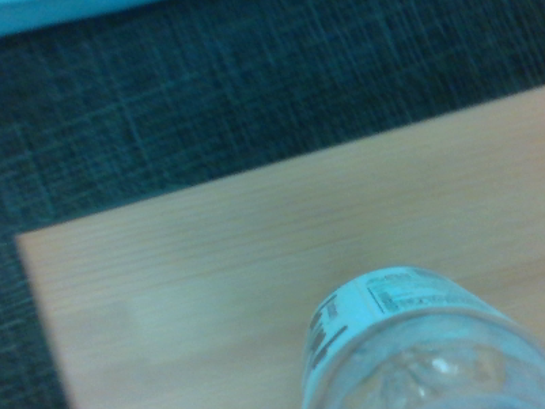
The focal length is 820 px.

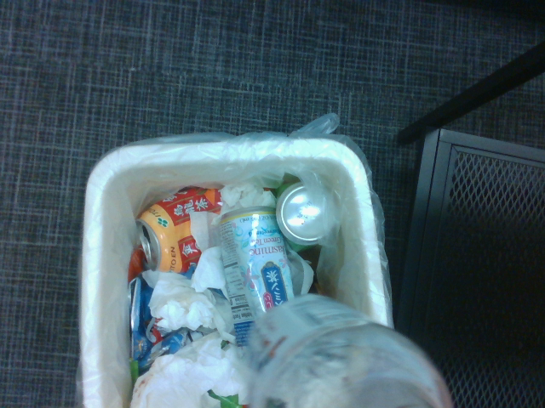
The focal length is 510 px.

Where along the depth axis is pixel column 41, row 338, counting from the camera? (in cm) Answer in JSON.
{"value_cm": 77.2}
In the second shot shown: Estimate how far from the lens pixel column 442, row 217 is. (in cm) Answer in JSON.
{"value_cm": 77.0}
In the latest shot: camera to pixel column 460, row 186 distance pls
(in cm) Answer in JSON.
{"value_cm": 78.0}
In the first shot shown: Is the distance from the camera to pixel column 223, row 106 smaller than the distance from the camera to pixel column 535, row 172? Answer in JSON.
{"value": false}
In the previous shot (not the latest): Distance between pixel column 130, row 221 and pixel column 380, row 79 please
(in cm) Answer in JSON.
{"value_cm": 52.0}
